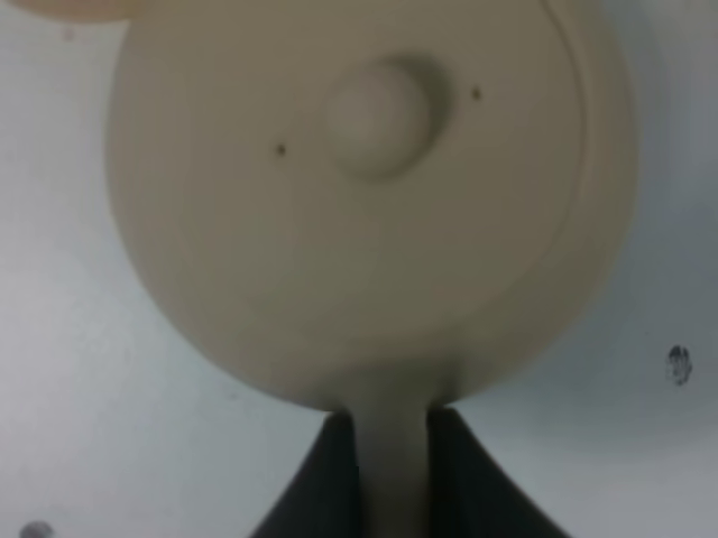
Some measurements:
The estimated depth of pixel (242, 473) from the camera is 0.168m.
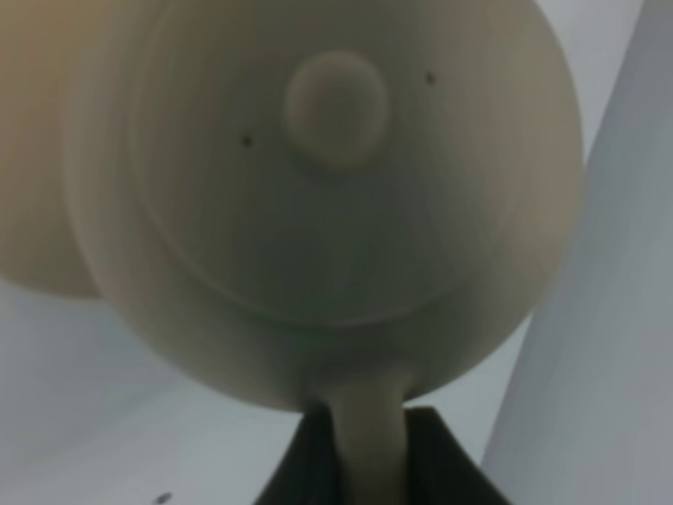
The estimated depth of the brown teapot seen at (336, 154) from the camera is 0.143m.
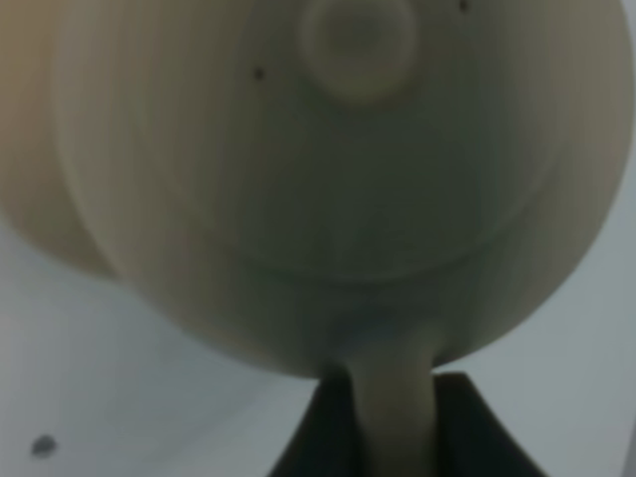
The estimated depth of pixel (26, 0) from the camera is 0.161m.
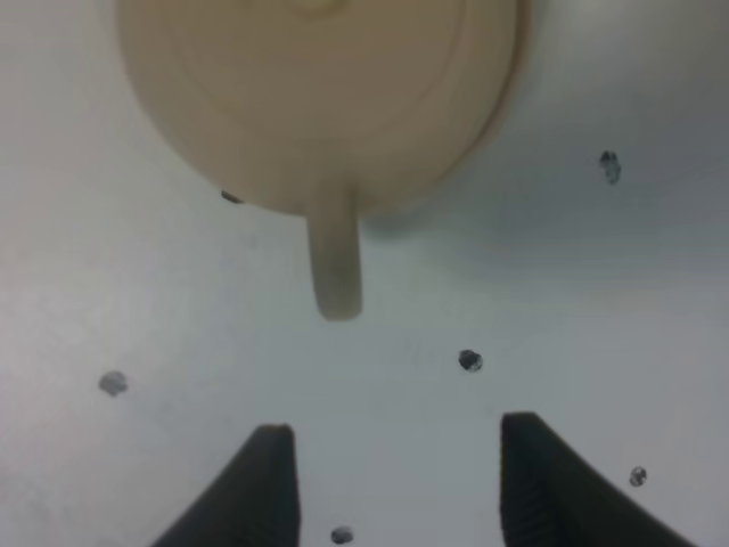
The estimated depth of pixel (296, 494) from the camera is 0.113m.
